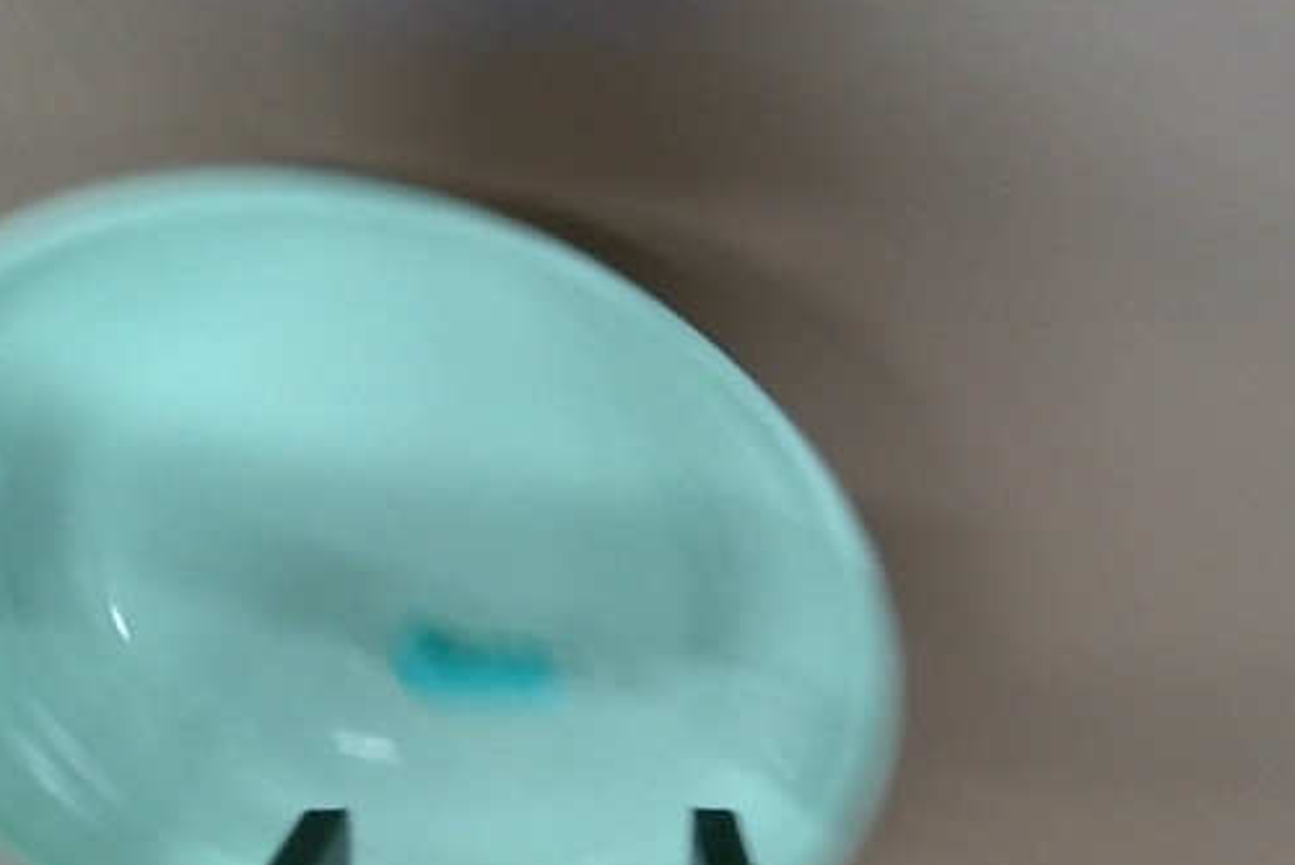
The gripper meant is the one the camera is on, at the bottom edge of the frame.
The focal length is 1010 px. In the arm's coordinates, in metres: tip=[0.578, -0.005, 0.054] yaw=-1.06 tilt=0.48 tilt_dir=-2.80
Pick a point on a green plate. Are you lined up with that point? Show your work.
Green plate: pixel (55, 364)
Going straight down, the gripper lands at: (552, 640)
Offset right in the image ≈ -0.086 m
Offset up in the image ≈ 0.064 m
Image right, in the arm's axes = (cos(yaw), sin(yaw)) = (cos(-1.06), sin(-1.06)) = (0.489, -0.872)
Image up, in the arm's axes = (-sin(yaw), cos(yaw)) = (0.872, 0.489)
Move = offset right * image right + offset up * image up = -0.086 * (0.489, -0.872) + 0.064 * (0.872, 0.489) = (0.014, 0.106) m
Goal = tip + move = (0.578, -0.005) + (0.014, 0.106) = (0.592, 0.101) m
Distance to move = sqrt(0.014^2 + 0.106^2) = 0.107 m
Lined up (within 0.02 m)? 0.107 >= 0.02, so no
